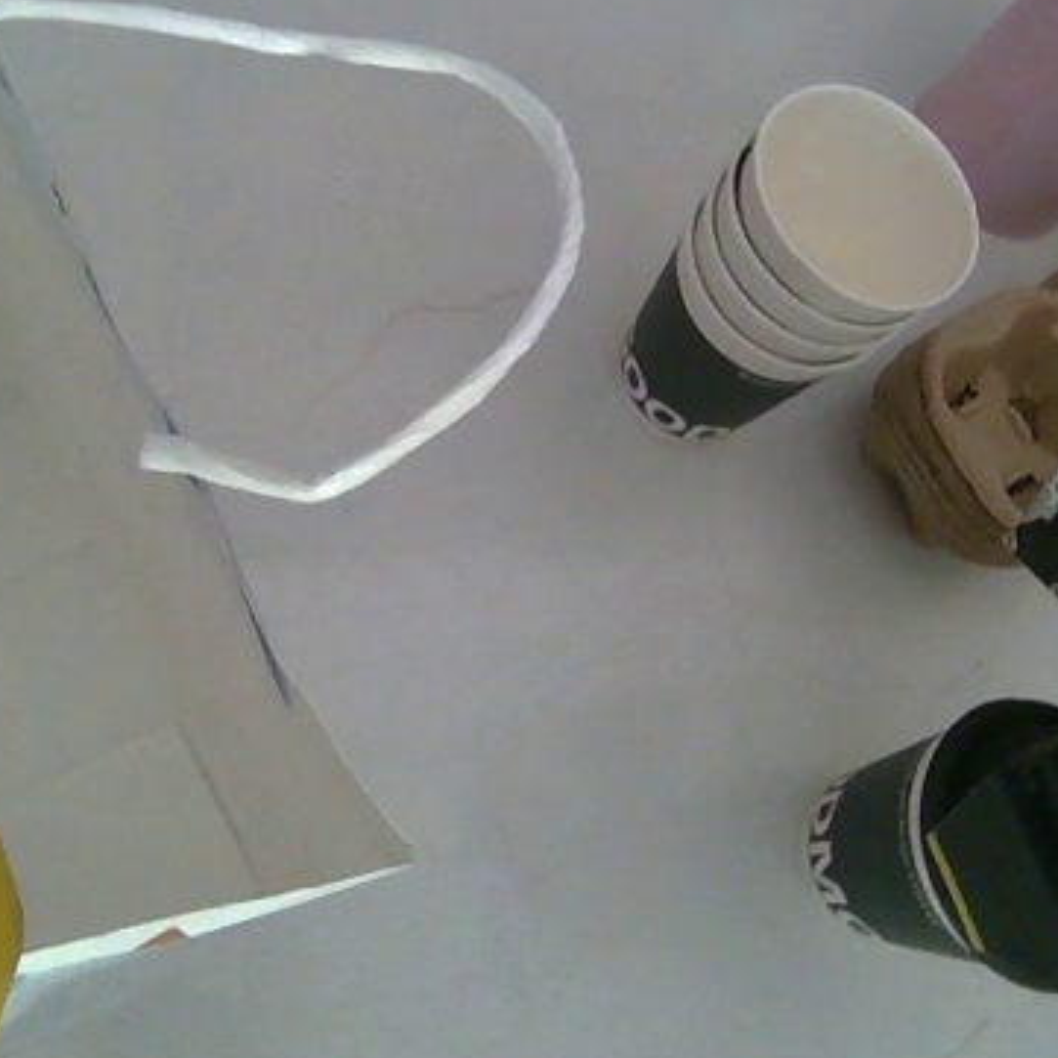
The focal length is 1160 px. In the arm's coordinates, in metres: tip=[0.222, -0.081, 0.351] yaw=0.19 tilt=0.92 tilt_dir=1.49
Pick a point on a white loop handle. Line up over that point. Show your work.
White loop handle: at (361, 244)
Where the gripper would land: (253, 941)
Error right in the picture ~ 0.017 m
Error up in the picture ~ 0.278 m
Picture right, in the arm's axes = (cos(yaw), sin(yaw)) = (cos(0.19), sin(0.19)) = (0.982, 0.189)
Picture up, in the arm's axes = (-sin(yaw), cos(yaw)) = (-0.189, 0.982)
Move = error right * picture right + error up * picture up = 0.017 * (0.982, 0.189) + 0.278 * (-0.189, 0.982) = (-0.036, 0.276) m
Target = tip + move = (0.222, -0.081) + (-0.036, 0.276) = (0.186, 0.195) m
Distance to move = sqrt((-0.036)**2 + 0.276**2) = 0.278 m
Lined up before moving (within 0.02 m)? 0.278 >= 0.02, so no
